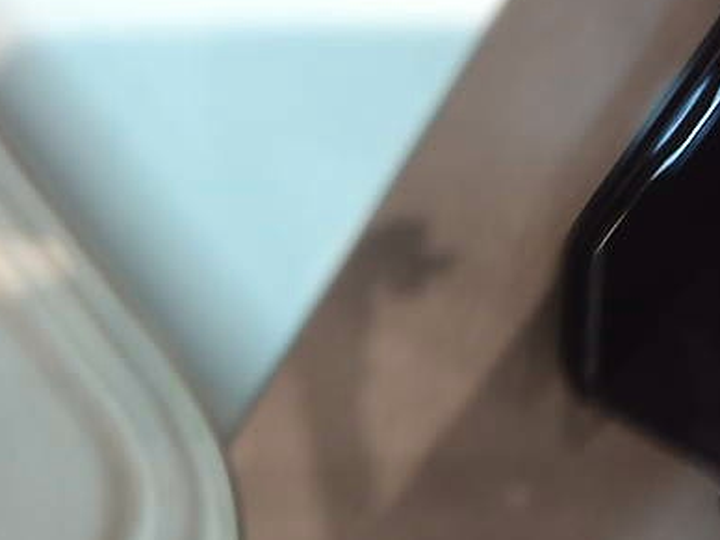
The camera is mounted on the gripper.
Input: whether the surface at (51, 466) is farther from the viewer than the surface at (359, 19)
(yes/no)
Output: Yes
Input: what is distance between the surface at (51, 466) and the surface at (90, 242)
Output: Roughly 1.6 inches in a straight line.
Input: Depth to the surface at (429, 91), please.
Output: It's 4.6 inches away.
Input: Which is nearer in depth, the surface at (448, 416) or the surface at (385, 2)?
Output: It's the surface at (385, 2).
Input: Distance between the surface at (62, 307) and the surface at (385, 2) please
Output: I'd say 2.6 inches.
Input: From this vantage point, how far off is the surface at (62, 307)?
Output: It's 5.2 inches away.
